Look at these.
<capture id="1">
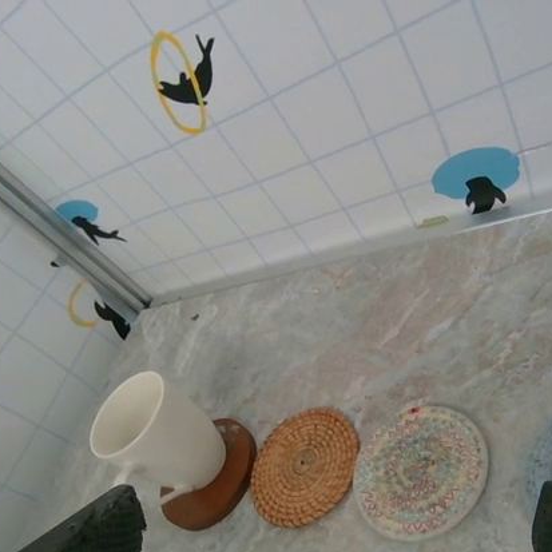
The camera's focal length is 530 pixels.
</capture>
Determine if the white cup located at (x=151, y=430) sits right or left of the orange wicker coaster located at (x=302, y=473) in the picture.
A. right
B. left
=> B
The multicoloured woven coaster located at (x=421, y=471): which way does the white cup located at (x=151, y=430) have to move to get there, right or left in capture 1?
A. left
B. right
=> B
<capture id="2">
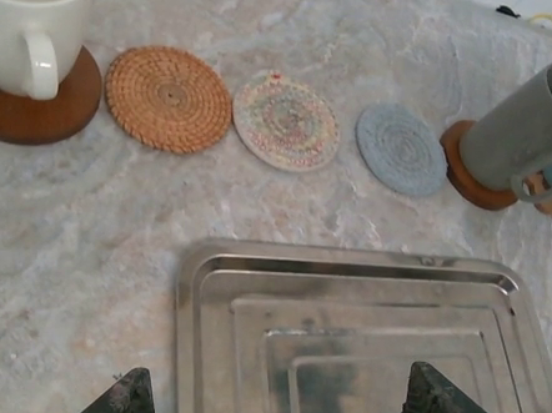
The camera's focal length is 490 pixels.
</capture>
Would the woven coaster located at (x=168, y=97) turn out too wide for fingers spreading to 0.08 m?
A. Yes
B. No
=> A
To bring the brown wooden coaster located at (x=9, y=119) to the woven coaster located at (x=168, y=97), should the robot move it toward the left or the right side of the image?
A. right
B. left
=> A
